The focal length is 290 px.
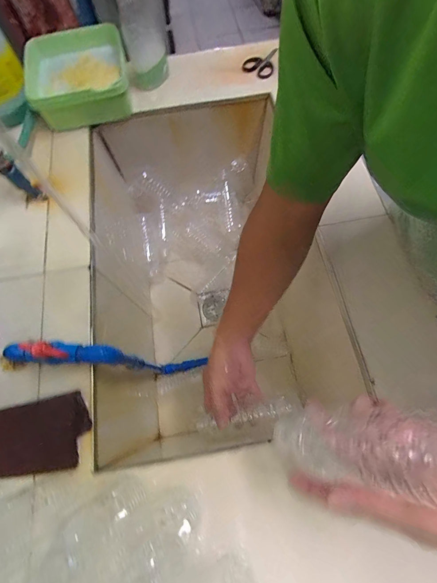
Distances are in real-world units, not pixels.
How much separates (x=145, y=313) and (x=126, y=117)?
485mm

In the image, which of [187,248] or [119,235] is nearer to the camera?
[119,235]

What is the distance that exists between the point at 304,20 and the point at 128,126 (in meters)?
0.52

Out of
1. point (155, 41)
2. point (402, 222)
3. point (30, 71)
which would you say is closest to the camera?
point (402, 222)

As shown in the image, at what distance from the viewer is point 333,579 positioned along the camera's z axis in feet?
1.33

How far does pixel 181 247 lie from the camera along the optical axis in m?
0.84

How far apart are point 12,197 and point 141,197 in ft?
0.96

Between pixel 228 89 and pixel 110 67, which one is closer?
pixel 110 67

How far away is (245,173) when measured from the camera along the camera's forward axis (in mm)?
755

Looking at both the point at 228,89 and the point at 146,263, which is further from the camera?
the point at 146,263

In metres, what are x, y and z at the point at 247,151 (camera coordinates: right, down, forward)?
(0.075, -0.357, 0.730)

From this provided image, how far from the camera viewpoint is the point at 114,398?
2.179 ft

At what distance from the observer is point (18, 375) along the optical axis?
417 millimetres

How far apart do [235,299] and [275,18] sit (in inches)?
85.50

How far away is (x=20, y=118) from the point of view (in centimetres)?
57.5

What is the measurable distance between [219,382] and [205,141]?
1.878 ft

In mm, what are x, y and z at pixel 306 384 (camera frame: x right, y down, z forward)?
(225, 236, 727)

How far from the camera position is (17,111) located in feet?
1.83

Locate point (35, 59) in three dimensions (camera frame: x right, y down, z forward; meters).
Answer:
(-0.360, -0.457, 0.562)

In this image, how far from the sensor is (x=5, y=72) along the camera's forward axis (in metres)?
0.53

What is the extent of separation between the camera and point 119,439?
25.46 inches

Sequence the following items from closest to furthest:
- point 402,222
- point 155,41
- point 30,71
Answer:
point 402,222 < point 30,71 < point 155,41

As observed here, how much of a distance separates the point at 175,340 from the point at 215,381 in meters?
0.36
